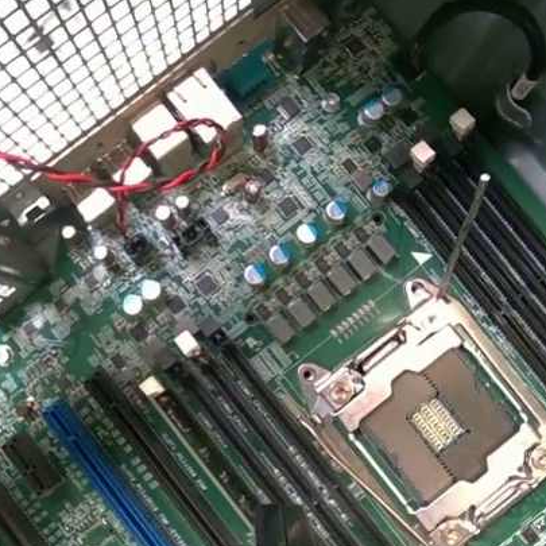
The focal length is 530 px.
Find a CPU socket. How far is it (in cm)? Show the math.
Position in the image: (429, 415)
Endpoints: (370, 345), (503, 511)
Size in pixels = √((503 - 370)² + (511 - 345)²) = 213 px
True size ≈ 8.3 cm
Depth = focal length × true size / size in pixels = 530 × 8.3 / 213 = 20.7 cm
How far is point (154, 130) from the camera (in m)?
0.193
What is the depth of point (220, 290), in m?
0.218
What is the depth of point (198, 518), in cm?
20.4
